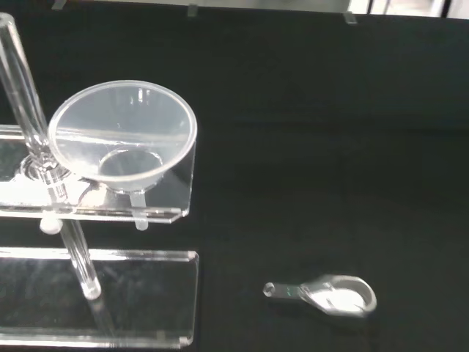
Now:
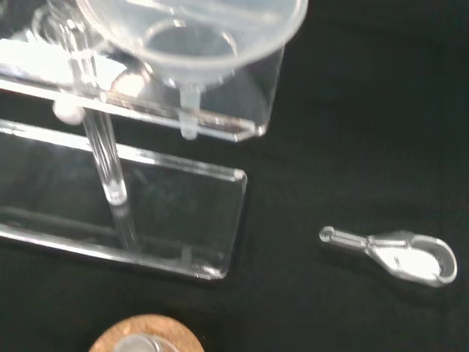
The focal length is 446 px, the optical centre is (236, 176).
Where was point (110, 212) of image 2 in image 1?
[88, 306]
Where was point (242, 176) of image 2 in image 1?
[195, 255]
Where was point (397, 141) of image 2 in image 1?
[315, 206]
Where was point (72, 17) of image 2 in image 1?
[47, 160]
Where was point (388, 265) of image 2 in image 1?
[322, 306]
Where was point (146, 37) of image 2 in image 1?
[100, 165]
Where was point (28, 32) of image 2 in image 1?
[17, 175]
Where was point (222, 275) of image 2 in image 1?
[189, 341]
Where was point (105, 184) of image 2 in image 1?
[82, 283]
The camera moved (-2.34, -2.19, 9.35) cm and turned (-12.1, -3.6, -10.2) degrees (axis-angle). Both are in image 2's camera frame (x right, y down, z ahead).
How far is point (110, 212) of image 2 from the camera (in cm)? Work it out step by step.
Same point in image 1: (88, 306)
Lens distortion: small
Without the rotation = (88, 306) rotated by (12.1, 3.6, 10.2) degrees = (111, 183)
Disparity in y = 183 - 212 = -29 px
Pixels from centre = 183 - 176 = 7 px
Depth = (focal length * move down - pixels from centre * move ahead) / disparity = (446 * (-2.19) - 7 * 9.35) / (-29) = (-976.74 - 65.45) / (-29) = -1042.19 / (-29) = 35.9 cm
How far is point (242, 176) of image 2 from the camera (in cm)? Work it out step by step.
Same point in image 1: (195, 255)
Lens distortion: small
Without the rotation = (195, 255) rotated by (12.1, 3.6, 10.2) degrees = (219, 154)
Disparity in x = 219 - 242 = -23 px
Pixels from centre = 219 - 236 = -17 px
Depth = (focal length * move right - pixels from centre * move ahead) / disparity = (446 * (-2.34) - (-17) * 9.35) / (-23) = (-1043.64 - (-158.95)) / (-23) = -884.69 / (-23) = 38.5 cm
